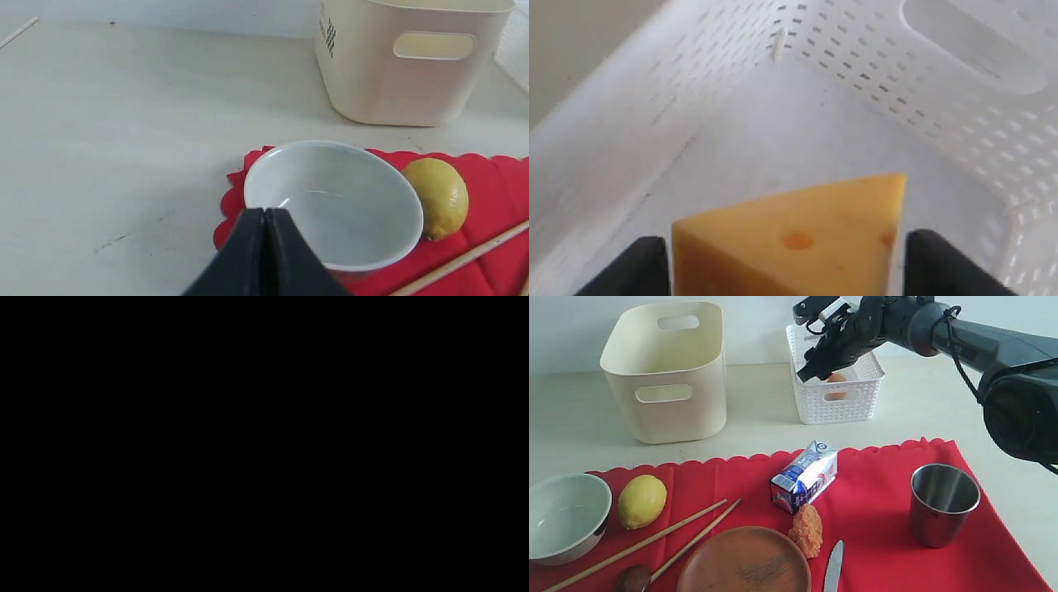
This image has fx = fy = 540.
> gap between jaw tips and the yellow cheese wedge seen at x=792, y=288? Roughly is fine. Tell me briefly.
Around 22 millimetres to the yellow cheese wedge seen at x=792, y=288.
